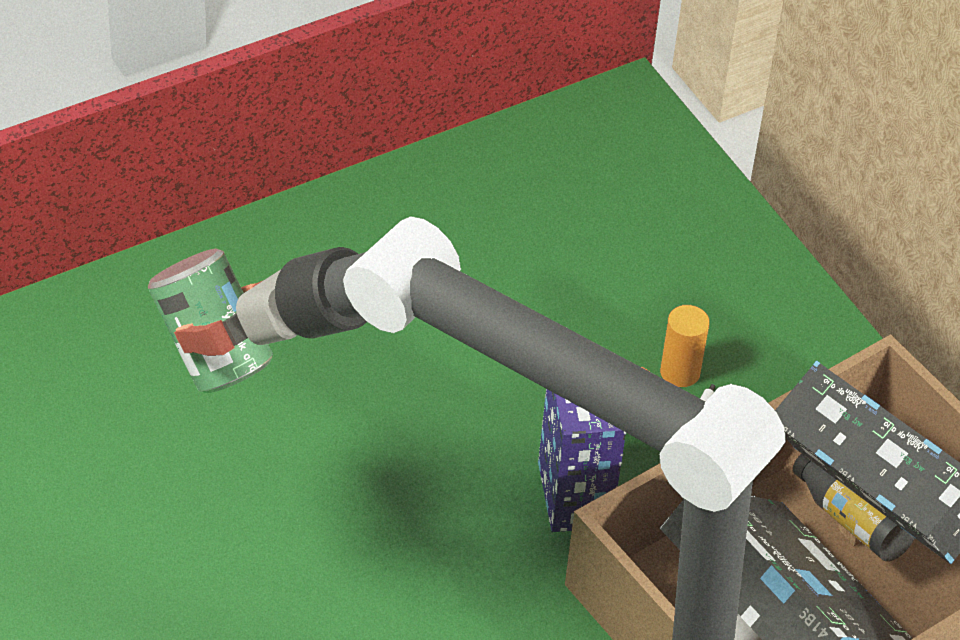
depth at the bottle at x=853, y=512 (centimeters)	272
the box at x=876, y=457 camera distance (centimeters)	264
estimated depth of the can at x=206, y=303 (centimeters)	243
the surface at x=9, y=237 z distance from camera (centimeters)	288
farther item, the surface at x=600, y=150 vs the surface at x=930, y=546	surface at x=600, y=150
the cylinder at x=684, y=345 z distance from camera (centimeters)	285
